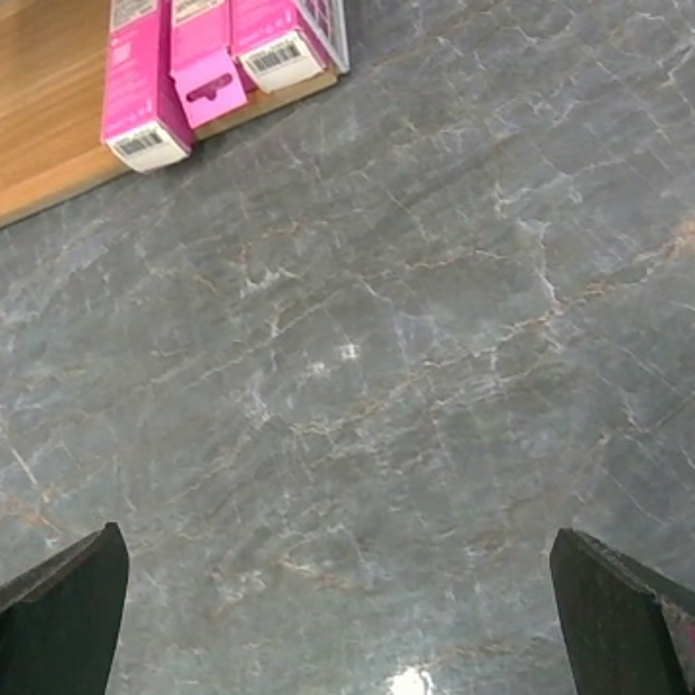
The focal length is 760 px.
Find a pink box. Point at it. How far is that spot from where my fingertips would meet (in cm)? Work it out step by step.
Where the fingertips would meet: at (338, 550), depth ≈ 14.9 cm
Pink box: at (280, 53), depth ≈ 37.6 cm
Ahead = object depth - fingertip depth = 37.6 - 14.9 = 22.7 cm
Right of the fingertips ≈ -3.2 cm
Down from the fingertips ≈ -21.6 cm
Straight-line distance = √(ahead² + right² + down²) = √(22.7² + (-3.2)² + (-21.6)²) = 31.5 cm
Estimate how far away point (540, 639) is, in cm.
29.3
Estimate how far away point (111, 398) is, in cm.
42.0
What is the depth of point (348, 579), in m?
0.333
